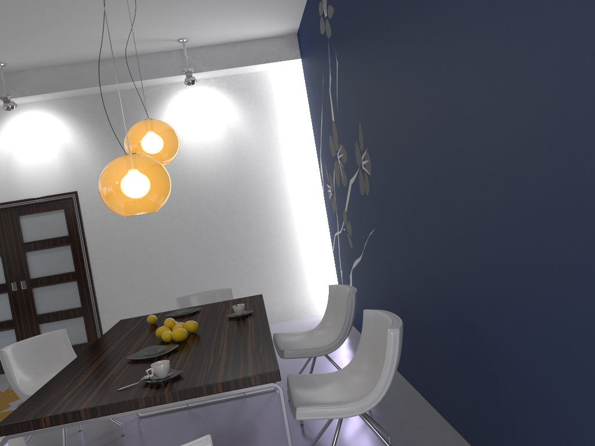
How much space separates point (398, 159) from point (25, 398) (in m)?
2.90

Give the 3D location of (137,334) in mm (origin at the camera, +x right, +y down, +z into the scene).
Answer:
(-1043, 725, 3358)

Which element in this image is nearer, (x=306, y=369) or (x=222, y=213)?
(x=306, y=369)

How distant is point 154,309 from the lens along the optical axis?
645cm

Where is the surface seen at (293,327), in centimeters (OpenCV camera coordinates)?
(-5, 126, 619)

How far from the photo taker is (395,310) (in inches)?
152

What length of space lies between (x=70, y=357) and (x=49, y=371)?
180 millimetres

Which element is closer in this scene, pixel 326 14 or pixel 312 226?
pixel 326 14

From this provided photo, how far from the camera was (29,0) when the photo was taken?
431 centimetres

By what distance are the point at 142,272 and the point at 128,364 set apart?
3.96 metres

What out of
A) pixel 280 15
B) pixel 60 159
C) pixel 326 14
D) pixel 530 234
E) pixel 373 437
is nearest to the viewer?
pixel 530 234

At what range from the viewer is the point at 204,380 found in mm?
2143

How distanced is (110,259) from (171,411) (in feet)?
9.41

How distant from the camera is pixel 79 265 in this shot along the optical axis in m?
6.37

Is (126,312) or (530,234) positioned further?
(126,312)

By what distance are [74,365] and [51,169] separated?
165 inches

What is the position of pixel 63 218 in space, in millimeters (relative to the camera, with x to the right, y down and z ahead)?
(-2883, -61, 6353)

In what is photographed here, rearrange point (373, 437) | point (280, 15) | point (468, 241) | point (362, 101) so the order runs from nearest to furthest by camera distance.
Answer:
point (468, 241), point (373, 437), point (362, 101), point (280, 15)

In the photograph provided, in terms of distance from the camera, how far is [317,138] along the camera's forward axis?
19.9ft

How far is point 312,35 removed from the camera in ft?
17.4

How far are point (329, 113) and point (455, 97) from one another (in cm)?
291

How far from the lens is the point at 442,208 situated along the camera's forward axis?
2627 millimetres

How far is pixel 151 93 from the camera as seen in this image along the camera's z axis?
6402 millimetres
